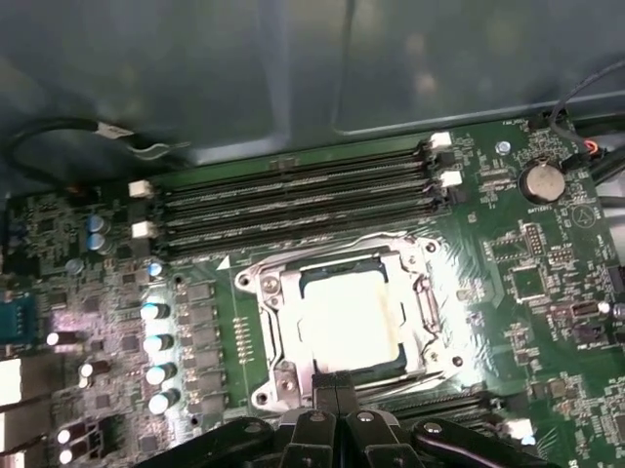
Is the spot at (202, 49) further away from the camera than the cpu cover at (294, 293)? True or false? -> False
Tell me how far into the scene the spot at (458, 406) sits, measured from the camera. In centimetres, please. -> 17.8 centimetres
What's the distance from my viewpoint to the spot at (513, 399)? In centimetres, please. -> 16.8 centimetres
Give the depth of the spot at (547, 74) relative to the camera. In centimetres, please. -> 17.7 centimetres
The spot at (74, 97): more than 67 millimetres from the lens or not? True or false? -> True
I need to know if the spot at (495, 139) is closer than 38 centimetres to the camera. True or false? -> True
